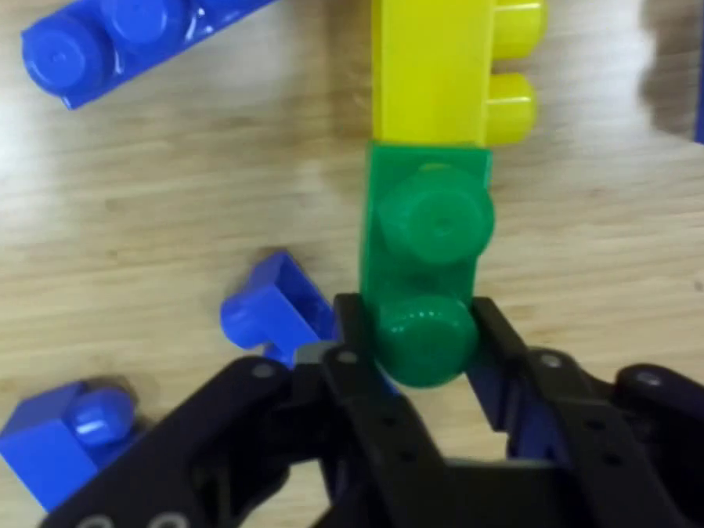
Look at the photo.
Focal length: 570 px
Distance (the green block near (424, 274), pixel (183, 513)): 0.094 m
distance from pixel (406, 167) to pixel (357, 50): 0.093 m
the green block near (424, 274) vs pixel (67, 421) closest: the green block near (424, 274)
